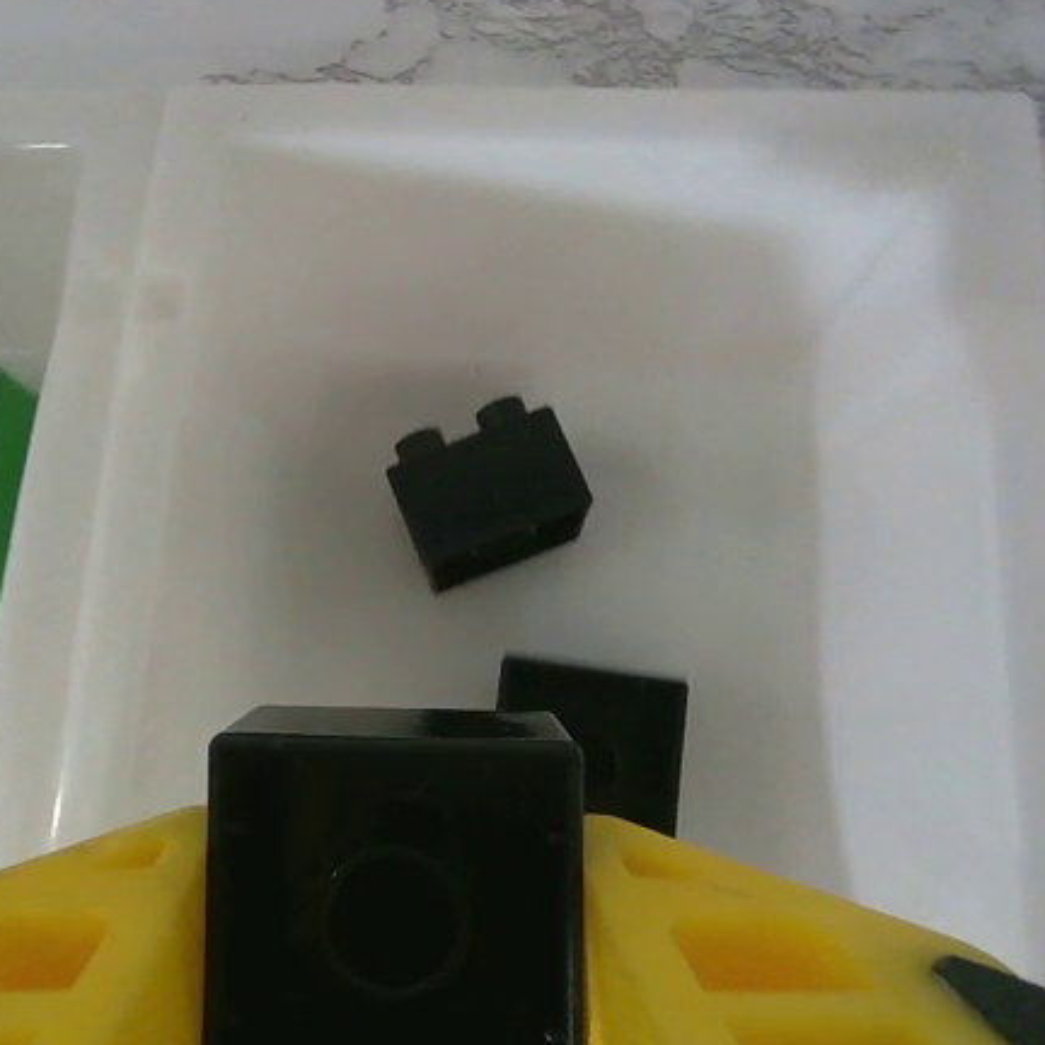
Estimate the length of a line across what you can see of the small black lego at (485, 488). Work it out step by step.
Actual size ≈ 3.1 cm
Endpoints: (403, 521), (572, 455)
Apparent size = √((572 − 403)² + (521 − 455)²) = 181 px
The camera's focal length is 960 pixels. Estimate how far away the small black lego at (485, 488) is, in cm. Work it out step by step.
Depth = focal length × actual size / apparent size = 960 × 3.1 / 181 = 16.4 cm
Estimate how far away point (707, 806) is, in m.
0.178
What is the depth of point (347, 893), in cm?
8.1
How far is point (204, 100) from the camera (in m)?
0.138
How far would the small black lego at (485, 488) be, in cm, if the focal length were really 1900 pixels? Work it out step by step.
Depth = focal length × actual size / apparent size = 1900 × 3.1 / 181 = 32.5 cm
